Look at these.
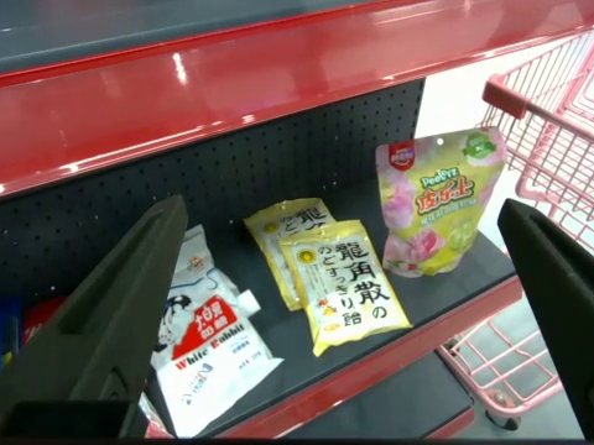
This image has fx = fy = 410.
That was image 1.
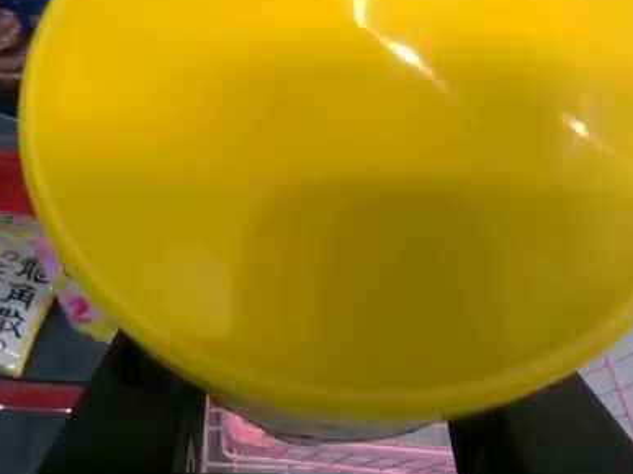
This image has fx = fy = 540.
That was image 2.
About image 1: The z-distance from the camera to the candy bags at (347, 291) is 0.53 metres.
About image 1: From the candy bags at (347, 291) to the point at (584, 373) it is 0.45 metres.
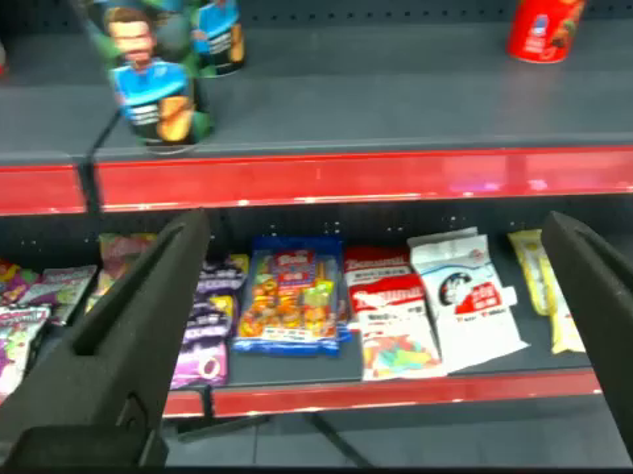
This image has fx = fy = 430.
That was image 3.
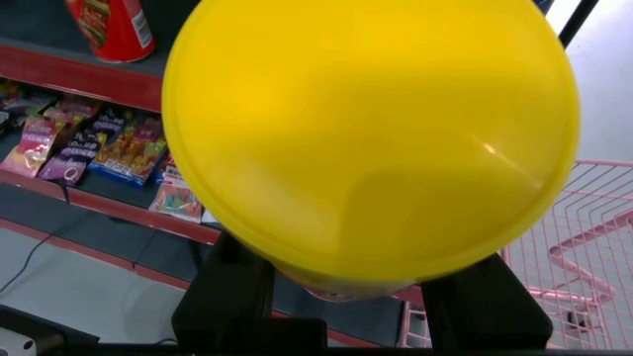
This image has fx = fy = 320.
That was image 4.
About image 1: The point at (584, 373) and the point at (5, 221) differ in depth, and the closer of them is the point at (584, 373).
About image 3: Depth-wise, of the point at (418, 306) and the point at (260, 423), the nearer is the point at (418, 306).
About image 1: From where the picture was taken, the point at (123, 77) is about 0.16 metres away.
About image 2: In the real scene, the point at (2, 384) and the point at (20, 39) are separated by 0.50 metres, point to point.
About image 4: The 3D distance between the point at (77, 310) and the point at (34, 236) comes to 0.33 metres.
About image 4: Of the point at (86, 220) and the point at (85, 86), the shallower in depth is the point at (85, 86).
